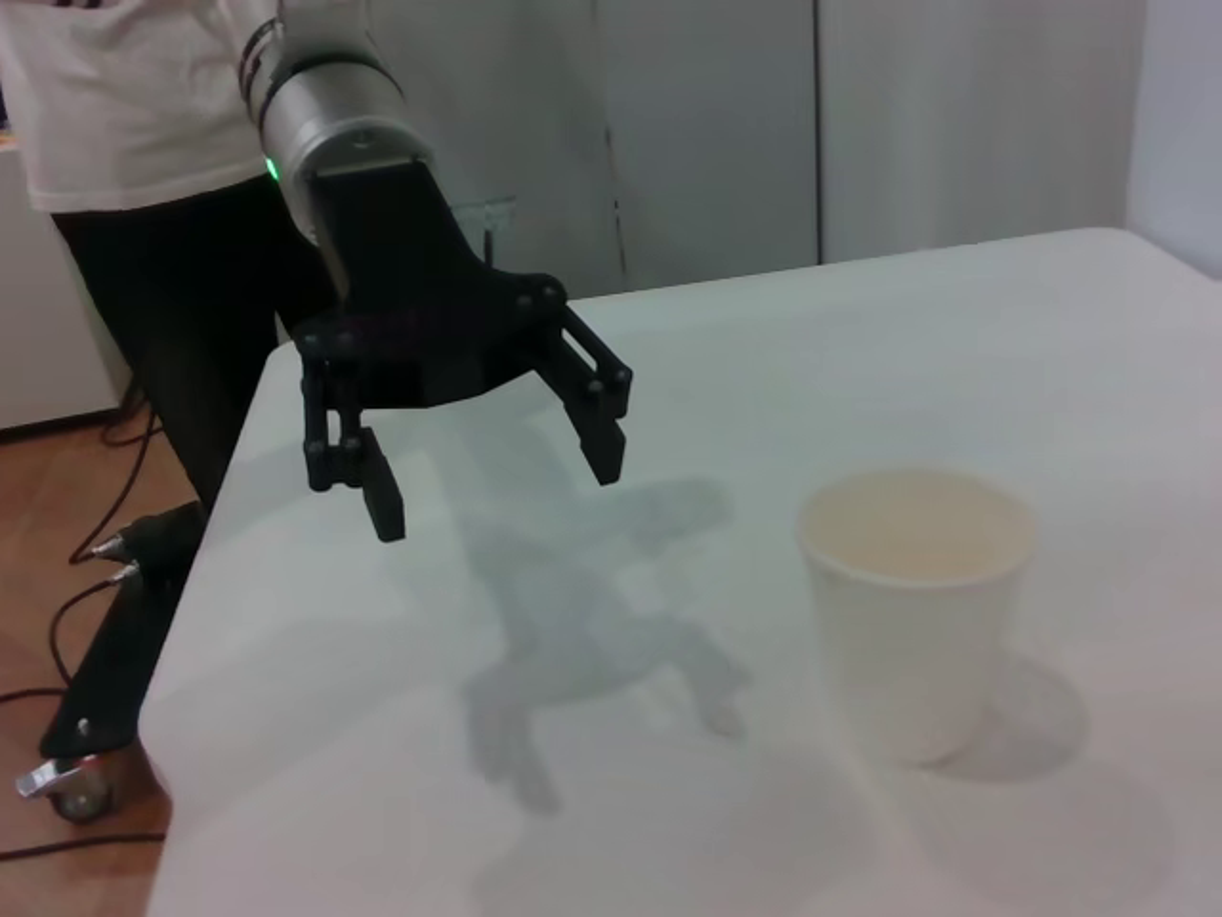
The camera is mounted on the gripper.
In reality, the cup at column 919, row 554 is 2.4 in wide.
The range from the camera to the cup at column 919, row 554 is 15.6 in.
